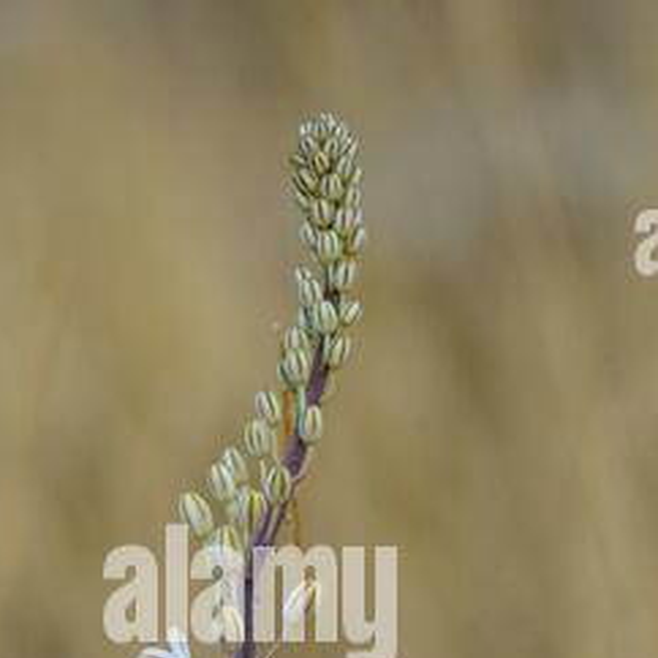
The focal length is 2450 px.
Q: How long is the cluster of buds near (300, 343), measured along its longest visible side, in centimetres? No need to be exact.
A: 8 cm
